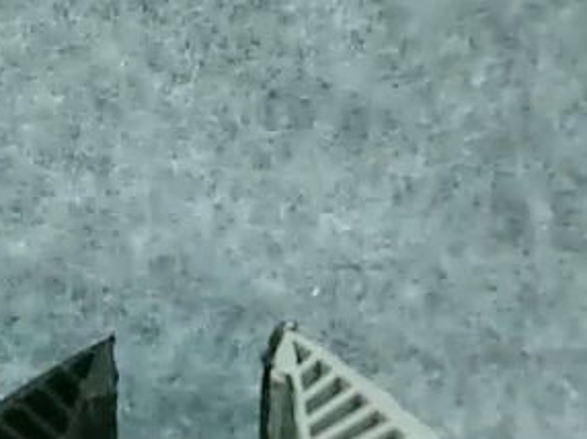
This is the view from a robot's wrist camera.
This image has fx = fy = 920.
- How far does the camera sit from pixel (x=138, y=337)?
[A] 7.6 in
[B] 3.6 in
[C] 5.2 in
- C
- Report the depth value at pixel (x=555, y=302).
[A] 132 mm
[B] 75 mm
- A
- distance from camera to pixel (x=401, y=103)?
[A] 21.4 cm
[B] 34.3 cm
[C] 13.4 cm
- C
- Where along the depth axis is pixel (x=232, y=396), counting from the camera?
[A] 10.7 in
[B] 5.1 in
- B
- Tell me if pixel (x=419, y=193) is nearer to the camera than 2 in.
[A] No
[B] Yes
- A
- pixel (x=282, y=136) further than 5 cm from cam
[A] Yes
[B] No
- A
